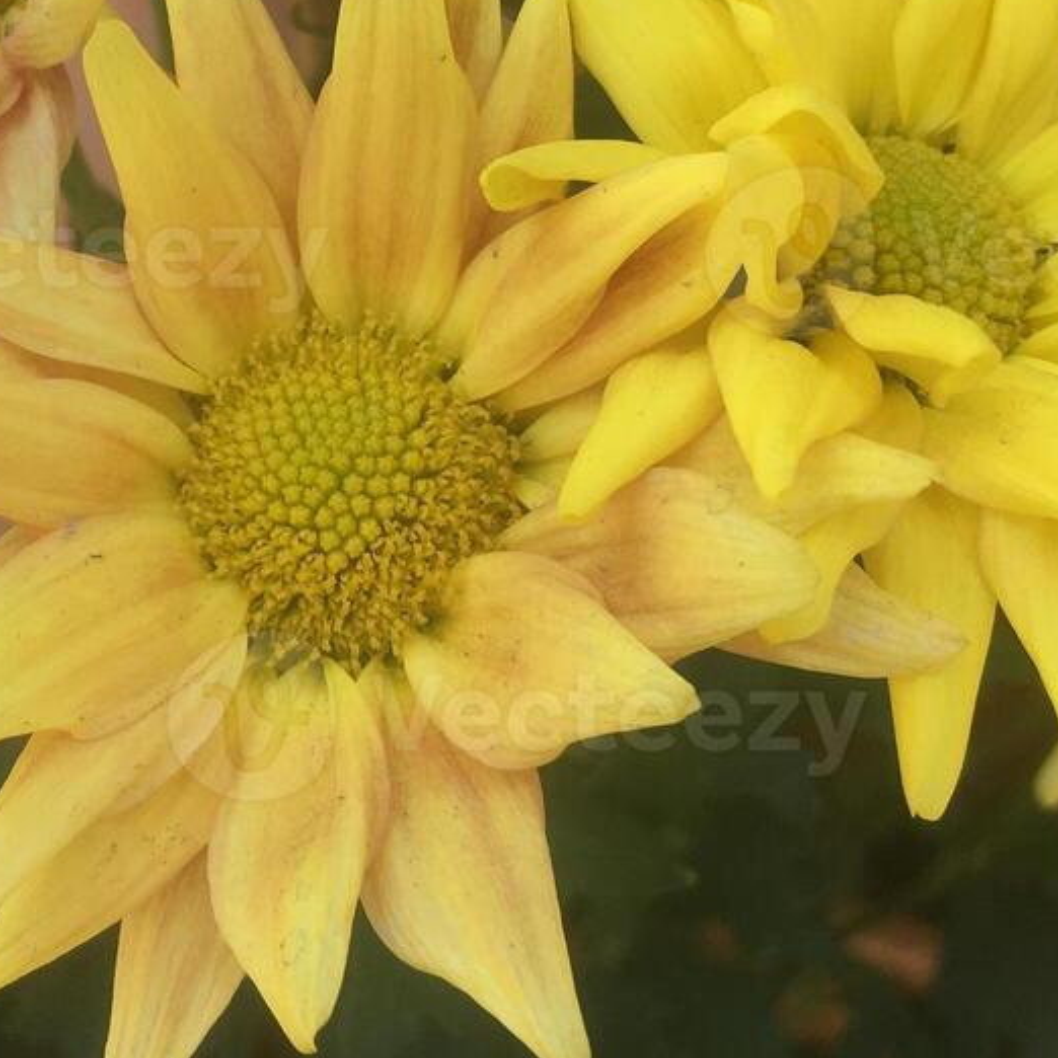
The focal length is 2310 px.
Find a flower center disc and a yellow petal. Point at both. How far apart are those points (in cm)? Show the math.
Flower center disc: pixel (343, 487), depth ~ 13.2 cm
Yellow petal: pixel (296, 836), depth ~ 12.3 cm
Gap across the image ~ 1.8 cm
Depth gap = 13.2 - 12.3 = 0.9 cm
Distance = sqrt(gap across the image**2 + depth gap**2) = sqrt(1.8**2 + 0.9**2) = 2.0 cm
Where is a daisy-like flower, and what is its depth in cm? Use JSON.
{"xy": [282, 525], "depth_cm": 13.2}
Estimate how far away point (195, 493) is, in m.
0.133
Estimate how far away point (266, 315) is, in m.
0.135
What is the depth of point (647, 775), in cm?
16.9
